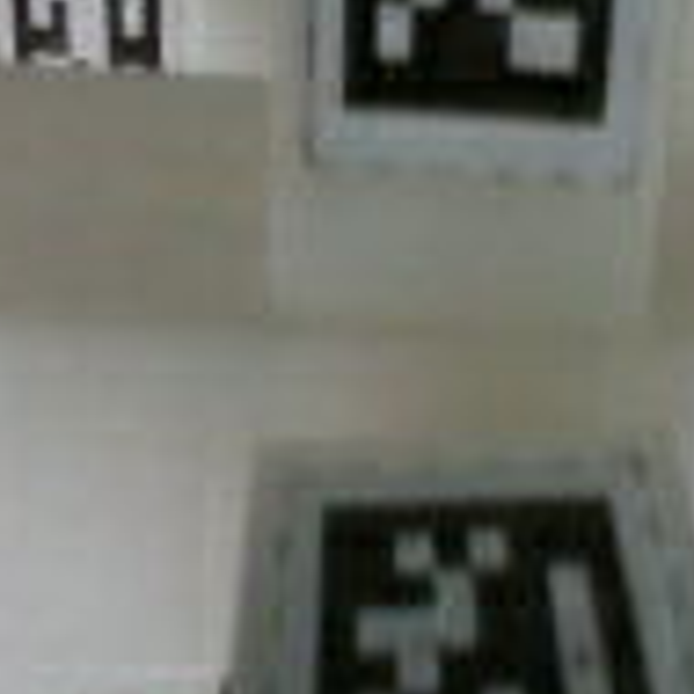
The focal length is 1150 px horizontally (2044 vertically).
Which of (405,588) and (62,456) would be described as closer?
(405,588)

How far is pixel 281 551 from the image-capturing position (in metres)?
0.07

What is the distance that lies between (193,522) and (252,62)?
0.07 meters

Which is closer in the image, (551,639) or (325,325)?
(551,639)

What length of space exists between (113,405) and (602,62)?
4.1 centimetres

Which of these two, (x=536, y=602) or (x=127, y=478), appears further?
(x=127, y=478)

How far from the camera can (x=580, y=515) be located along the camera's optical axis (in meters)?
0.07

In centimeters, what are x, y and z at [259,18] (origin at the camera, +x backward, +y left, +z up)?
(-15.7, 1.2, 2.5)

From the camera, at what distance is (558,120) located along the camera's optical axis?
3.43 inches

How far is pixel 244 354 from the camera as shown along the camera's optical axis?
0.09 meters

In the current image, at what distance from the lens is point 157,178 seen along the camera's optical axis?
101 millimetres

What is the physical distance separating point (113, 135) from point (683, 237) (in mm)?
51

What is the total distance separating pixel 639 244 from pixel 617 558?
2.2 cm

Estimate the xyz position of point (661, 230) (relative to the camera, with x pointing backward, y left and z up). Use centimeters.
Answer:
(-9.8, -2.7, 0.6)

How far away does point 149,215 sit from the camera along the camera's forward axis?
0.10m

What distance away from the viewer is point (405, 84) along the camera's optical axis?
0.09m

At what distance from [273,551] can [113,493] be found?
2.6 cm

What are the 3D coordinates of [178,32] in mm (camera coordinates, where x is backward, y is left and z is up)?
(-157, 23, 24)

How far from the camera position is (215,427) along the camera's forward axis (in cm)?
9.3

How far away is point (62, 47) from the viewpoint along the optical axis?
157 mm
